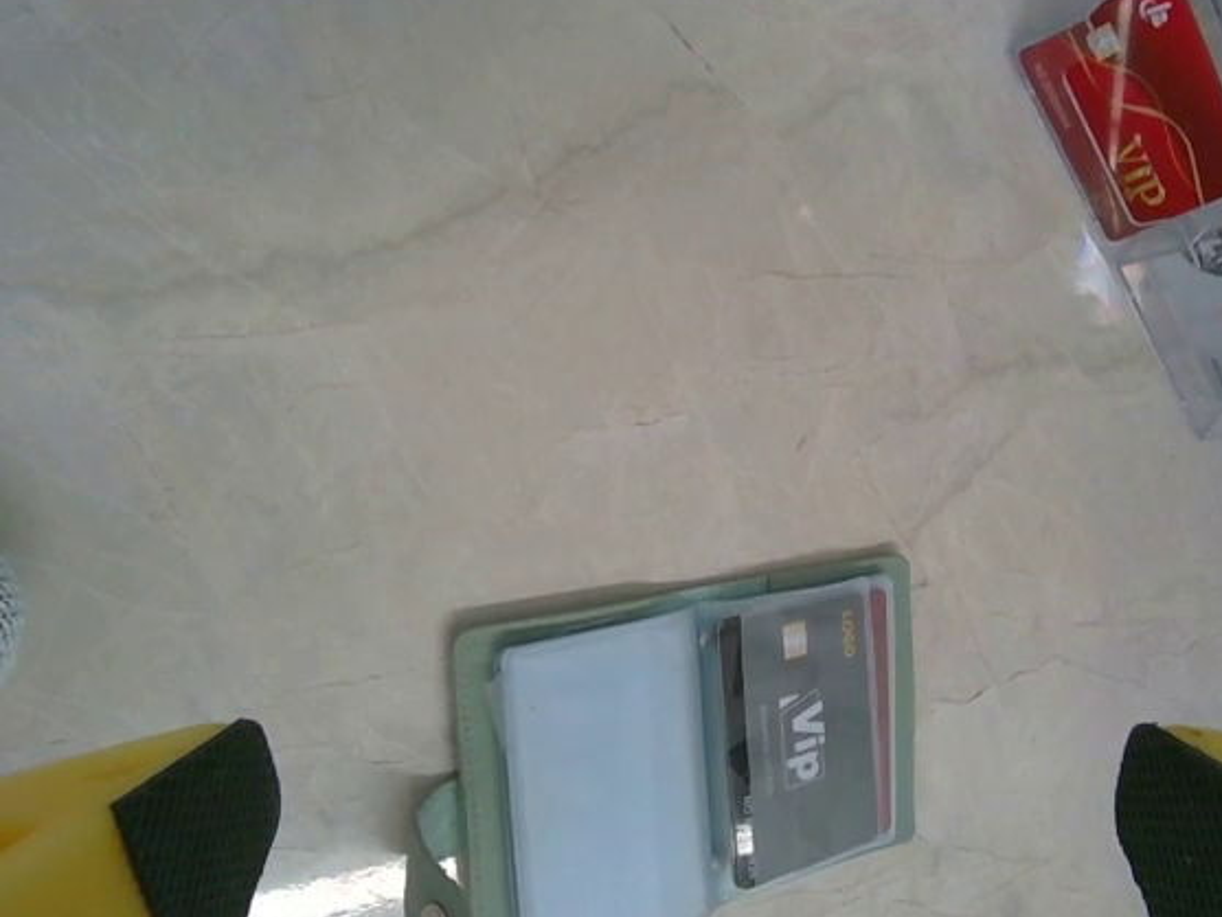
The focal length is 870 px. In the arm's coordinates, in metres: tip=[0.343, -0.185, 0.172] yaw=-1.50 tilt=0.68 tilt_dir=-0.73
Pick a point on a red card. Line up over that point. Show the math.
Red card: at (883, 703)
Going straight down, the gripper lands at: (397, 582)
Offset right in the image ≈ 0.157 m
Offset up in the image ≈ -0.052 m
Image right, in the arm's axes = (cos(yaw), sin(yaw)) = (cos(-1.50), sin(-1.50)) = (0.071, -0.997)
Image up, in the arm's axes = (-sin(yaw), cos(yaw)) = (0.997, 0.071)
Move = offset right × image right + offset up × image up = 0.157 × (0.071, -0.997) + (-0.052) × (0.997, 0.071) = (-0.041, -0.160) m
Goal = tip + move = (0.343, -0.185) + (-0.041, -0.160) = (0.302, -0.345) m
Length of the move = √((-0.041)² + (-0.160)²) = 0.165 m
Lined up to begin with (within 0.02 m)? 0.165 ≥ 0.02, so no
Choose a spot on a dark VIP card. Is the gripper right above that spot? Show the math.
Dark VIP card: at (801, 733)
Going straight down, the gripper lands at: (397, 582)
Offset right in the image ≈ 0.122 m
Offset up in the image ≈ -0.057 m
Image right, in the arm's axes = (cos(yaw), sin(yaw)) = (cos(-1.50), sin(-1.50)) = (0.071, -0.997)
Image up, in the arm's axes = (-sin(yaw), cos(yaw)) = (0.997, 0.071)
Move = offset right × image right + offset up × image up = 0.122 × (0.071, -0.997) + (-0.057) × (0.997, 0.071) = (-0.048, -0.126) m
Goal = tip + move = (0.343, -0.185) + (-0.048, -0.126) = (0.295, -0.311) m
Length of the move = √((-0.048)² + (-0.126)²) = 0.135 m
Lined up (within 0.02 m)? 0.135 ≥ 0.02, so no
